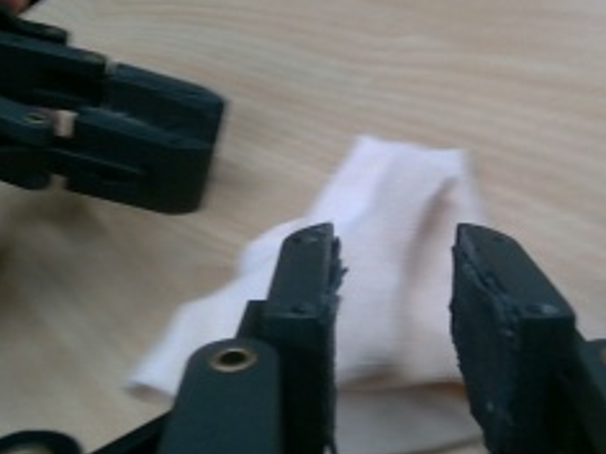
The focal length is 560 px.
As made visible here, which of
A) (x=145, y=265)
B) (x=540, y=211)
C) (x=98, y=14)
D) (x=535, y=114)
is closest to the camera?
(x=540, y=211)

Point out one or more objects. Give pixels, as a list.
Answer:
- sock (391,224)

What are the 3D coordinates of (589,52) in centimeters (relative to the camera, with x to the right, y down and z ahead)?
(9.9, -6.0, 18.5)

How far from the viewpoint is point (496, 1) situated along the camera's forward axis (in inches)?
8.79

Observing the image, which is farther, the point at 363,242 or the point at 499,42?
the point at 499,42

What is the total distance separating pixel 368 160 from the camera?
18.7 centimetres

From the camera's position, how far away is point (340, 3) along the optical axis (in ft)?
0.881

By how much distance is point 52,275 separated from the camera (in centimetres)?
21.9

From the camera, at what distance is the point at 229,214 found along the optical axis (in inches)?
8.01

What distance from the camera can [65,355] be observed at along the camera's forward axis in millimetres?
190

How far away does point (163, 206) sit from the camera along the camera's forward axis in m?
0.178

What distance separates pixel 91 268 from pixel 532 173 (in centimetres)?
15.9

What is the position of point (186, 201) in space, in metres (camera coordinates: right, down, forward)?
(-0.036, -0.008, 0.177)

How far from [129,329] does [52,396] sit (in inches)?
1.19

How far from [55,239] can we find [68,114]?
5.6 cm

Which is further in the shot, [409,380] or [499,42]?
[499,42]

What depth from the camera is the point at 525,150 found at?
0.558 ft
